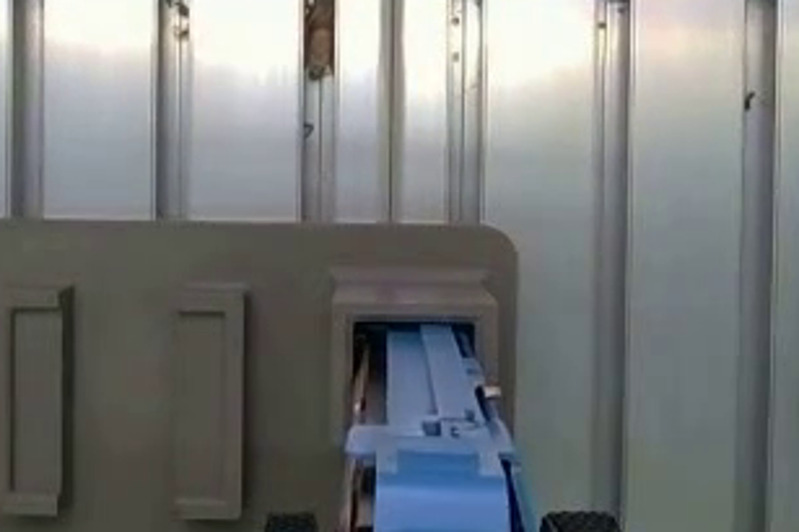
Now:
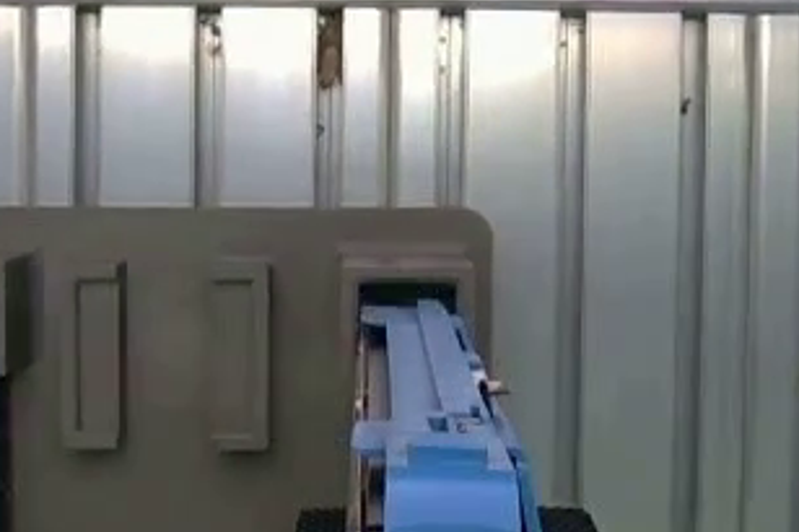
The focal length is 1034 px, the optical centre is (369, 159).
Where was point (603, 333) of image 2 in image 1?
[650, 375]
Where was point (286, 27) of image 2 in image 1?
[267, 5]
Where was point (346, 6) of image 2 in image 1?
out of view
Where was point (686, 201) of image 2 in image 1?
[750, 214]
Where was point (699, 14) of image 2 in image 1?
out of view
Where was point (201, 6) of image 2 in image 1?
out of view
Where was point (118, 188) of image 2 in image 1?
[64, 198]
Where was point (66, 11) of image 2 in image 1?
out of view
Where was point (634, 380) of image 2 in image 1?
[687, 431]
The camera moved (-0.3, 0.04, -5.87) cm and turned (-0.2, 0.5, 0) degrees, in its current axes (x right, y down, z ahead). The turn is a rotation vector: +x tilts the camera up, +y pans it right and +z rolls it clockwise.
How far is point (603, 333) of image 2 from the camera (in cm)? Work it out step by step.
Same point in image 1: (650, 375)
Lens distortion: small
Without the rotation = (650, 375) rotated by (0.2, -0.5, 0) degrees = (640, 371)
Disparity in y = 371 − 333 = 38 px
Pixels from centre = 371 − 159 = 212 px
Depth = (focal length × move down − pixels from centre × move ahead) / disparity = (1034 × 0.04 − 212 × (-5.87)) / 38 = (41.36 − (-1244.44)) / 38 = 1285.8 / 38 = 33.8 cm
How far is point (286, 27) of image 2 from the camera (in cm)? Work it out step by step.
Same point in image 1: (267, 5)
Lens distortion: small
Without the rotation = (267, 5) rotated by (0.2, -0.5, 0) degrees = (258, 1)
Disparity in x = 258 − 286 = -28 px
Pixels from centre = 258 − 369 = -111 px
Depth = (focal length × move right − pixels from centre × move ahead) / disparity = (1034 × (-0.3) − (-111) × (-5.87)) / (-28) = (-310.2 − 651.57) / (-28) = -961.77 / (-28) = 34.3 cm
